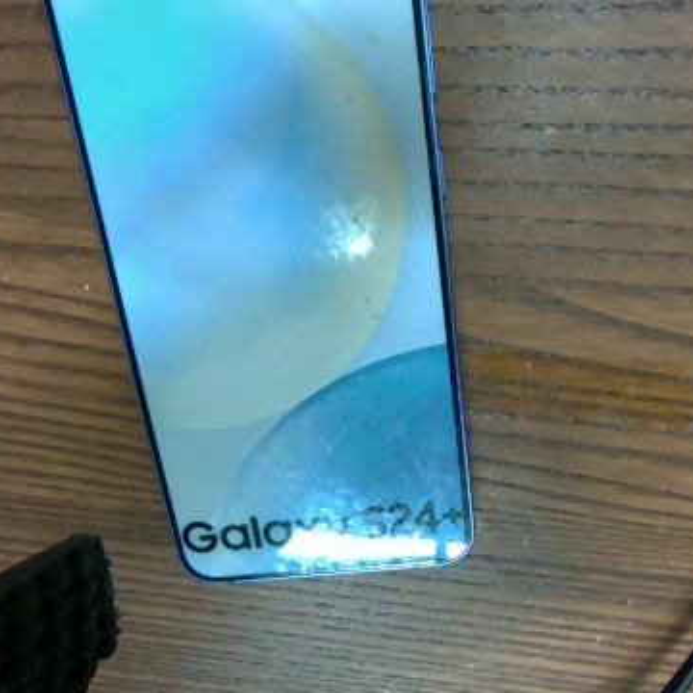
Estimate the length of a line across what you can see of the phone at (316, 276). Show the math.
Actual size ≈ 7.4 cm
Opposite edges: (113, 294), (447, 265)
Size in pixels = √((447 − 113)² + (294 − 265)²) = 335 px
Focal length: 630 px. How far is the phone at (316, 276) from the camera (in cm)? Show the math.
Distance from the camera = focal length × actual size ÷ size in pixels = 630 × 7.4 ÷ 335 = 13.9 cm
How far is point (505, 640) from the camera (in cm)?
17.3
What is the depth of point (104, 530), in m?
0.16
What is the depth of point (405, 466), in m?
0.15
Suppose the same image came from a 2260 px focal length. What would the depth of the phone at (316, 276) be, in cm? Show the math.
Distance from the camera = focal length × actual size ÷ size in pixels = 2260 × 7.4 ÷ 335 = 49.9 cm
